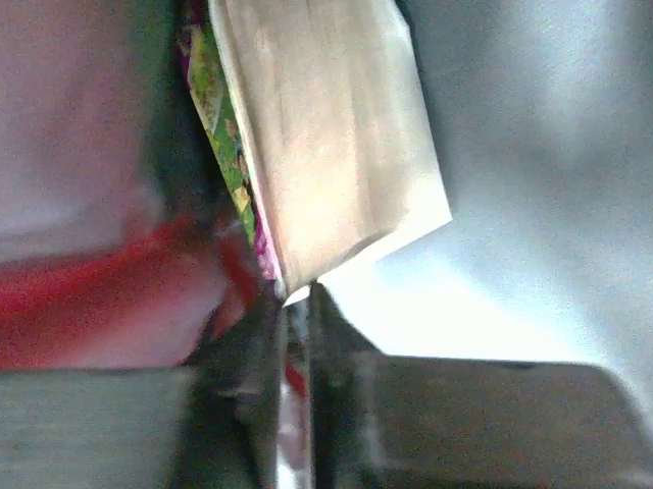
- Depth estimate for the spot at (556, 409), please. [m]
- Its depth is about 0.034 m.
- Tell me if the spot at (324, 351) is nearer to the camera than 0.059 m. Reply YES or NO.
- NO
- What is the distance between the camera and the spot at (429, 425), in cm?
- Its depth is about 3.2 cm.
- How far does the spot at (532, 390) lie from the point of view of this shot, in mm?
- Depth: 35 mm.
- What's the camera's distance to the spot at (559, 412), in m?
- Looks like 0.034 m.
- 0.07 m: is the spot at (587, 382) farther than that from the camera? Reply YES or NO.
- NO
